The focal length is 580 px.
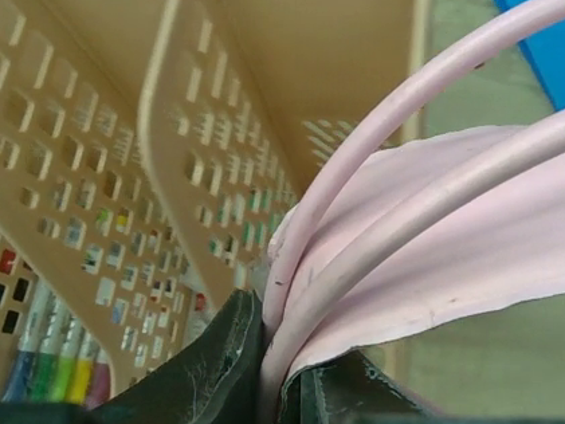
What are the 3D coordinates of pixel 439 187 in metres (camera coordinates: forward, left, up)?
(0.082, -0.023, 0.004)

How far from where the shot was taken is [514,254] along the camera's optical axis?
8.7 cm

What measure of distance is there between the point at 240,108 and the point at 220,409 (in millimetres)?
202

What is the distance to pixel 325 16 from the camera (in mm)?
229

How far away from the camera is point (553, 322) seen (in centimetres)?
38.6

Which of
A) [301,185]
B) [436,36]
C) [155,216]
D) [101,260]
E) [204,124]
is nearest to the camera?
[204,124]

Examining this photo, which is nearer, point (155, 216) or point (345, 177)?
point (345, 177)

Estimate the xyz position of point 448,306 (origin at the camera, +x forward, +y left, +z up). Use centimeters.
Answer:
(8.7, -2.5, -1.4)

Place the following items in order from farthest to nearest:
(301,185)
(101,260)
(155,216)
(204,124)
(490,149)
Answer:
(301,185) > (155,216) > (101,260) > (204,124) > (490,149)

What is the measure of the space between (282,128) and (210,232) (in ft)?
0.364

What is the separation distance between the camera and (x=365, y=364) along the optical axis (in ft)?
0.302

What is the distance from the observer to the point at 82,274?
0.295 metres

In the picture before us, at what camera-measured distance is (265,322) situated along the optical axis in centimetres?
11.2

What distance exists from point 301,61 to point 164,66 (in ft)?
0.306

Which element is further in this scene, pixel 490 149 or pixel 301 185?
pixel 301 185

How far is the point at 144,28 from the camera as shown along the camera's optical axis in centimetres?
25.5

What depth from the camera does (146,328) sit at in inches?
14.68

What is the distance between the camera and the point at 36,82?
249 mm

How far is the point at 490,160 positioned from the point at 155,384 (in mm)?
58

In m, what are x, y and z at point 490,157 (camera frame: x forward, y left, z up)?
(0.080, -0.029, 0.008)

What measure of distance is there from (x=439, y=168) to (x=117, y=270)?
10.22 inches

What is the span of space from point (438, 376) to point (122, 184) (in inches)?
9.53

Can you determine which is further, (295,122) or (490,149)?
(295,122)
